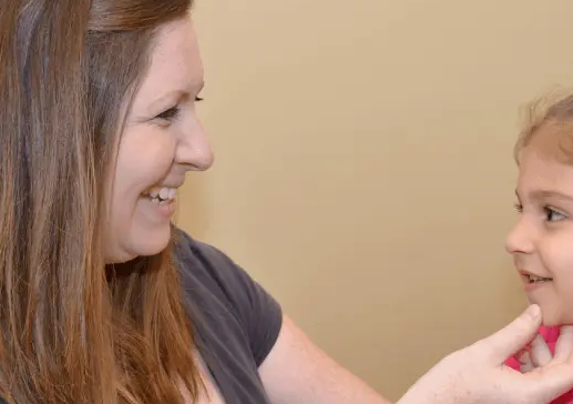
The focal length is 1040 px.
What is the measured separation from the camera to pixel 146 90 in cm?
115

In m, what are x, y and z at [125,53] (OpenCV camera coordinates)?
(-0.17, -0.16, 1.13)

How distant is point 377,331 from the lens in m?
1.88

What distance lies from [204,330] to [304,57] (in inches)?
21.9

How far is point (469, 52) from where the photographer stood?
1888 millimetres

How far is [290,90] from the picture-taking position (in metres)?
1.75

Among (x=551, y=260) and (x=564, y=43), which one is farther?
(x=564, y=43)

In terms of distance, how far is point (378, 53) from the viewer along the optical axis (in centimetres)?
181

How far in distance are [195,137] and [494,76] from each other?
34.5 inches

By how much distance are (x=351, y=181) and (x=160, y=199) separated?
66cm

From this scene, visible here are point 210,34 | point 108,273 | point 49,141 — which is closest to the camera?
point 49,141

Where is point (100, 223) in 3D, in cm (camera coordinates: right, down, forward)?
(-20, 2, 112)

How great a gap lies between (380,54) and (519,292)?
550mm

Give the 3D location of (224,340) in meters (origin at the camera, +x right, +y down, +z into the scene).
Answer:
(-0.09, 0.19, 1.43)

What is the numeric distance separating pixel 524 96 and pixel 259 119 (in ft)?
1.77

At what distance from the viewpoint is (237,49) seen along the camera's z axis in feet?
5.59

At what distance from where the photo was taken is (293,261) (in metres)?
1.81

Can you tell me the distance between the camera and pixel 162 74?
1156mm

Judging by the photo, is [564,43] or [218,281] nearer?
[218,281]

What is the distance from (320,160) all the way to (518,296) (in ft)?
1.67

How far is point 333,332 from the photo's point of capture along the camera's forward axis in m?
1.86

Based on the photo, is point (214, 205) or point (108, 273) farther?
point (214, 205)

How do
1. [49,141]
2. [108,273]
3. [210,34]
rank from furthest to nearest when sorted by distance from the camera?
[210,34] > [108,273] > [49,141]
